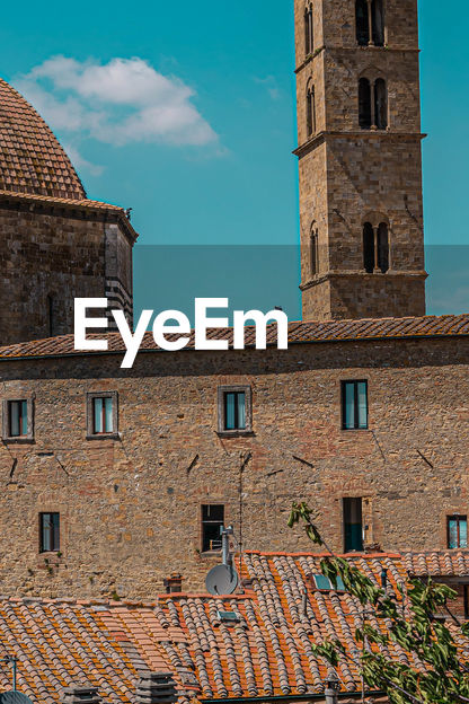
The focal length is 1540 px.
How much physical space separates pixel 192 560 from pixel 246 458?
2.48 meters

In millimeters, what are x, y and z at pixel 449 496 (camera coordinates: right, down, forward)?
(4452, 3005, 32265)

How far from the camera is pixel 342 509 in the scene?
32.7m

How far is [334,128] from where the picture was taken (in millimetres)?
45379

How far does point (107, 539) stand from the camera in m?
33.8

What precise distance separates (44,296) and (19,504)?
5809 millimetres

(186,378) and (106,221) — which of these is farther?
(106,221)

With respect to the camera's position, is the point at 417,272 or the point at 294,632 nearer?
the point at 294,632

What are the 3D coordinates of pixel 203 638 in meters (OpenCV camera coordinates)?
(-0.48, 4.35, 23.54)

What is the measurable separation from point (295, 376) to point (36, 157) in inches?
429

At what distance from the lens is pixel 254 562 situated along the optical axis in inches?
1051

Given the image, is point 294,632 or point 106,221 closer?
point 294,632

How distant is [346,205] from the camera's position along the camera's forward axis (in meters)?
45.3

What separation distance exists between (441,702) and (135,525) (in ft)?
74.4

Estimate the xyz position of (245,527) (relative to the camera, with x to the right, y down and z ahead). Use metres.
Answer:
(0.23, 3.75, 33.09)

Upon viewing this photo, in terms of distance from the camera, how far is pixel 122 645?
910 inches

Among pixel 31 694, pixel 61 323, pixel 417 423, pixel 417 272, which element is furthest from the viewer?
pixel 417 272

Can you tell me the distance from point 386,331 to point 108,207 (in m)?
10.0

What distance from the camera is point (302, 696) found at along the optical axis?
844 inches

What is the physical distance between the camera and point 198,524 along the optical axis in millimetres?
33260

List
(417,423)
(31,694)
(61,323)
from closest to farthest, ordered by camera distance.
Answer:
(31,694) → (417,423) → (61,323)

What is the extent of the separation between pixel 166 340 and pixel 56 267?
5.73 metres

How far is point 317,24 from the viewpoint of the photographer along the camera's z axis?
45863 millimetres
